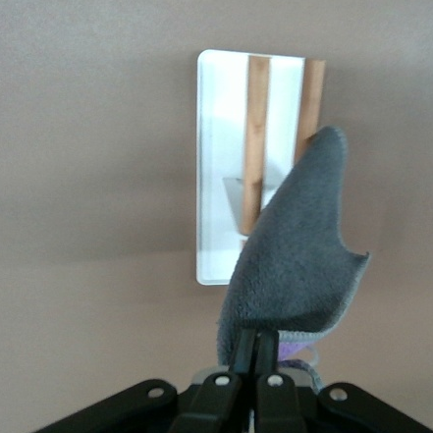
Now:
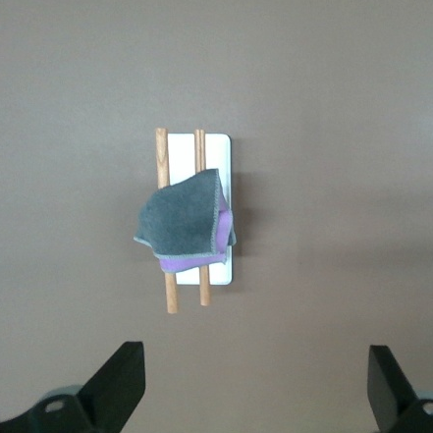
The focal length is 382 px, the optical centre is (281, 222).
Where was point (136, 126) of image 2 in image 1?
[149, 29]
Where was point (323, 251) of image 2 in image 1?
[412, 236]
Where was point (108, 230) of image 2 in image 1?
[98, 209]
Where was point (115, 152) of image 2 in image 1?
[107, 77]
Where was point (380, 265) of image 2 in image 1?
out of view
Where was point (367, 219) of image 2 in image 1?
out of view
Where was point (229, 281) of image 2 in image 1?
hidden
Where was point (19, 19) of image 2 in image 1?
out of view
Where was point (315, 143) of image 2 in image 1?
out of view
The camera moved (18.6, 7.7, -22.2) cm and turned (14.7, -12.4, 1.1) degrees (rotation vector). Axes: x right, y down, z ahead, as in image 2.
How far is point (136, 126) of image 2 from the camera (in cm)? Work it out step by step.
In image 1: (149, 29)
Lens distortion: small
With the camera's turn undone = (149, 29) rotated by (-14.7, 12.4, -1.1) degrees = (242, 148)
Shift in x = 242 - 136 = 106 px
Pixels from centre = 242 - 281 = -39 px
Depth = (focal length · move right - pixels from centre · move ahead) / shift = (382 · 18.6 - (-39) · (-22.2)) / 106 = (7105.2 - 865.8) / 106 = 6239.4 / 106 = 58.9 cm
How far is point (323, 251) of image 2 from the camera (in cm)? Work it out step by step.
In image 1: (412, 236)
Lens distortion: small
With the camera's turn undone = (412, 236) rotated by (-14.7, 12.4, -1.1) degrees = (524, 341)
Shift in x = 524 - 323 = 201 px
Pixels from centre = 524 - 281 = 243 px
Depth = (focal length · move right - pixels from centre · move ahead) / shift = (382 · 18.6 - 243 · (-22.2)) / 201 = (7105.2 - (-5394.6)) / 201 = 12499.8 / 201 = 62.2 cm
